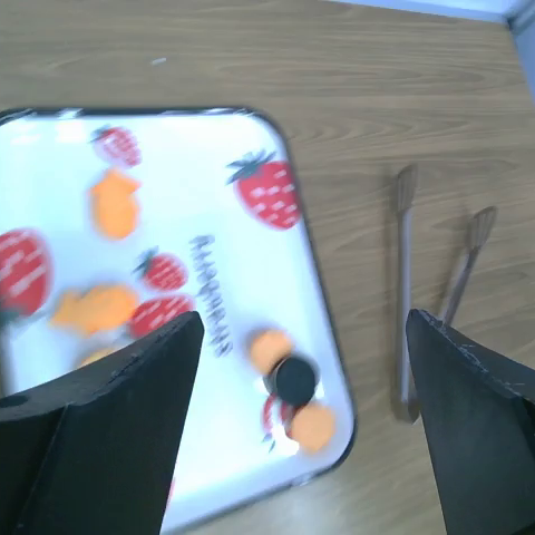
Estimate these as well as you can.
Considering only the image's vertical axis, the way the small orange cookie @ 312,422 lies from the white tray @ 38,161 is down.
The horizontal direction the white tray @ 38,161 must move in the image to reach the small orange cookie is right.
